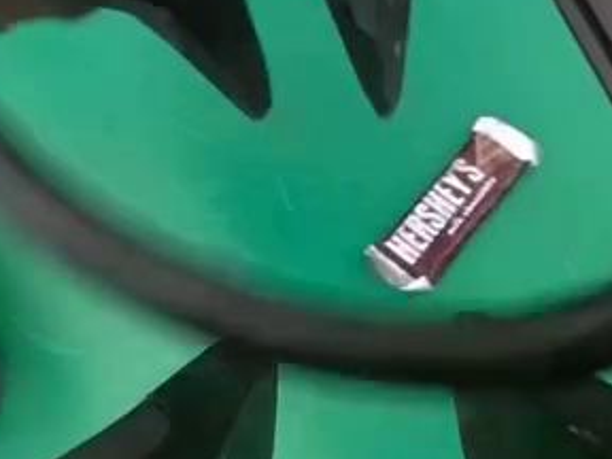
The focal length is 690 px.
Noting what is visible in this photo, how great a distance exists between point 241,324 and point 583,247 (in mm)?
240

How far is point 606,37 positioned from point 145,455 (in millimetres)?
318

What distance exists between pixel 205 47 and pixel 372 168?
0.362ft

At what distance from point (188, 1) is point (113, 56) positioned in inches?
5.58

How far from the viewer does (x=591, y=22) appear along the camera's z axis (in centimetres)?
32.2

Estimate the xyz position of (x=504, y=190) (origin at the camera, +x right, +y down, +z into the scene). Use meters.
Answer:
(0.082, -0.016, 0.291)

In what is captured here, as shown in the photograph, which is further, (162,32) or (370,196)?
(370,196)

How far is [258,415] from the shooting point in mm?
82

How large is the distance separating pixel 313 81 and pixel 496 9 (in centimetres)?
9.4

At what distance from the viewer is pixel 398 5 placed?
189mm

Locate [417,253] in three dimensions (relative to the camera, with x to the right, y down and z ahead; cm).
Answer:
(4.5, 1.0, 28.4)

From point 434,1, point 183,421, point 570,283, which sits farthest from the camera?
point 434,1

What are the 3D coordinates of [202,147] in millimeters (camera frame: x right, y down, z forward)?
(-49, -38, 323)

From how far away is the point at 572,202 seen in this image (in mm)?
295

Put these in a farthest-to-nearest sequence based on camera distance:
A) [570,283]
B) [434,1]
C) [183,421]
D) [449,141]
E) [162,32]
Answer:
[434,1] → [449,141] → [570,283] → [162,32] → [183,421]

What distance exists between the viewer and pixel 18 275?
0.310m

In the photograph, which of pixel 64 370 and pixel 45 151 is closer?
pixel 64 370

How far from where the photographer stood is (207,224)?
0.309 m

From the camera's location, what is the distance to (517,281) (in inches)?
11.24

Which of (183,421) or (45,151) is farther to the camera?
(45,151)

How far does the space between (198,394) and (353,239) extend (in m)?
0.227

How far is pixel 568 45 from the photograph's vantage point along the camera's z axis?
0.321 m

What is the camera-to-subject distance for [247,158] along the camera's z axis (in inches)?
12.54
